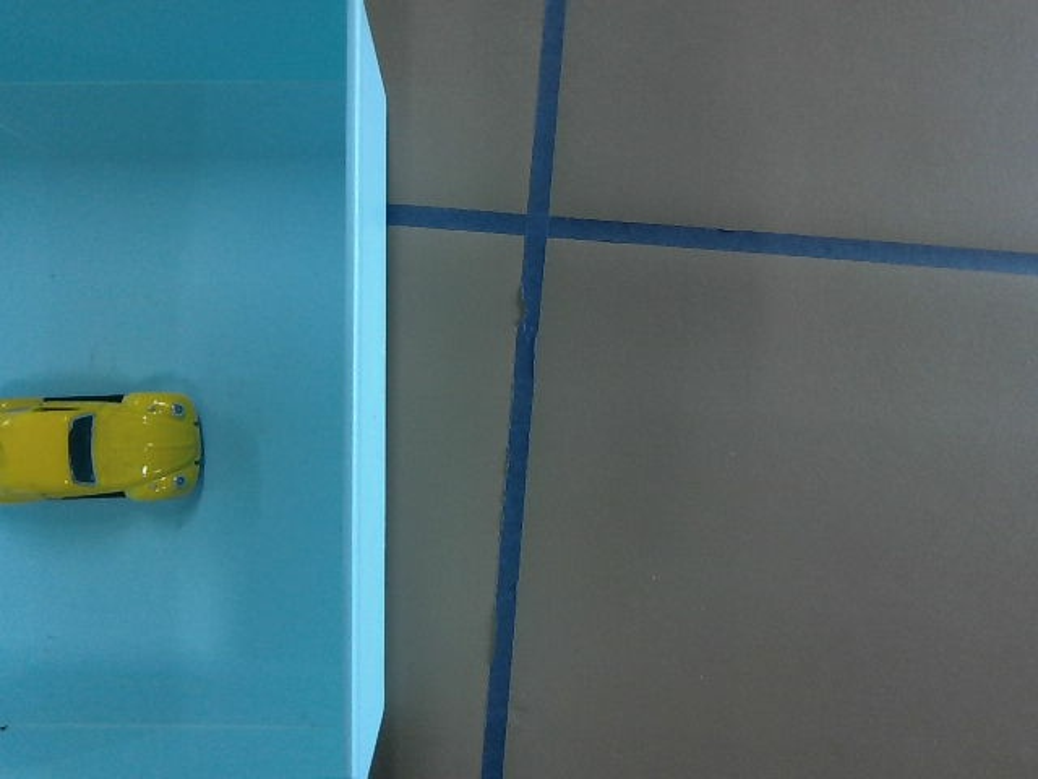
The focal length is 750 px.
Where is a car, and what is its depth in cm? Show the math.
Location: (101, 448)
Edge pixels: (100, 399), (102, 498)
Span in the image = sqrt((102 - 100)^2 + (498 - 399)^2) = 99 px
True span: about 4.3 cm
Distance from the camera = focal length * true span / span in the image = 750 * 4.3 / 99 = 32.6 cm
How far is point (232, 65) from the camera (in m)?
0.343
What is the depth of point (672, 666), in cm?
35.3
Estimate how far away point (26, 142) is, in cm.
35.5
